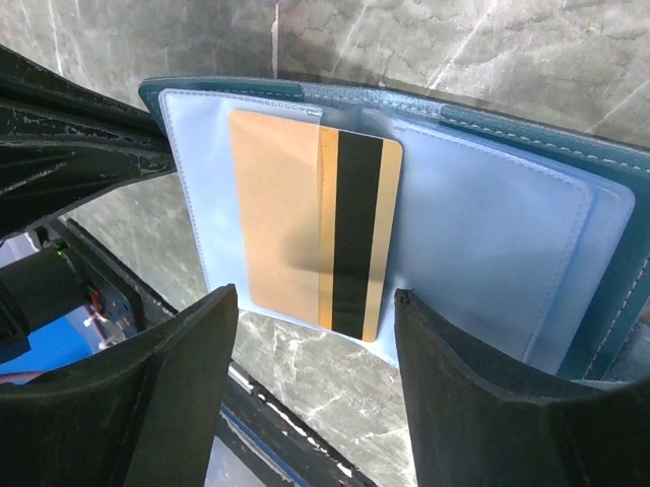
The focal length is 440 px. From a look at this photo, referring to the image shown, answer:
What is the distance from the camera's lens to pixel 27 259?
0.383m

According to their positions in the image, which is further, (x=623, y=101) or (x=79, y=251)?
(x=79, y=251)

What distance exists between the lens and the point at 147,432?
0.079 metres

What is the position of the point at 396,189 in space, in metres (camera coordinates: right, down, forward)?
(0.020, -0.015, 0.123)

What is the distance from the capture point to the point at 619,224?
9.5 cm

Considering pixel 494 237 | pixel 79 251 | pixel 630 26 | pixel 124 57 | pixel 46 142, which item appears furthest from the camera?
pixel 79 251

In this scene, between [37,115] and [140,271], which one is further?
[140,271]

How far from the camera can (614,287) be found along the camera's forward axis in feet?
0.337

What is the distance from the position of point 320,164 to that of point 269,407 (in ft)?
0.670

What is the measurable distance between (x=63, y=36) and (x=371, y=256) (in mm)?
226

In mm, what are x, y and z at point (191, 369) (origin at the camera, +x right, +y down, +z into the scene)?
(-31, 29, 102)

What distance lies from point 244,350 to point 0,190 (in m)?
0.163

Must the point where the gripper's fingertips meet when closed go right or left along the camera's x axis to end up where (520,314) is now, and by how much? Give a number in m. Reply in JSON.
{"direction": "right", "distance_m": 0.056}

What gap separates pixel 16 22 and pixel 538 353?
0.347 m

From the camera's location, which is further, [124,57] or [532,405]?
[124,57]

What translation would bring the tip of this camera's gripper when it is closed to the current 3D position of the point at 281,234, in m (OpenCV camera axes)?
(-0.011, -0.021, 0.003)

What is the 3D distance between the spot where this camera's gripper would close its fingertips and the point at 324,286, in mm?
11

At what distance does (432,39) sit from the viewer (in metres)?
0.110

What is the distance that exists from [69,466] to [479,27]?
0.376 ft

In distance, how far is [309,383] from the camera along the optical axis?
9.27 inches

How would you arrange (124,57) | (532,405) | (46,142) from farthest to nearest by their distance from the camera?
(124,57), (46,142), (532,405)

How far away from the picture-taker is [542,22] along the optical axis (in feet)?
0.304

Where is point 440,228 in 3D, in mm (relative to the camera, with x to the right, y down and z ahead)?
(32, -4, 122)

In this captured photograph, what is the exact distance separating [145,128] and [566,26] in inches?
5.24

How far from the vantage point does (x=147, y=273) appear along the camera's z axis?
0.328 m

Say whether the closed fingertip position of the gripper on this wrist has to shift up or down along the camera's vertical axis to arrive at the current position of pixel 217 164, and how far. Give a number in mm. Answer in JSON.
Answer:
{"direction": "up", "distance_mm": 44}

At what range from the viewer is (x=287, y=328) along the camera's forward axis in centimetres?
22.4
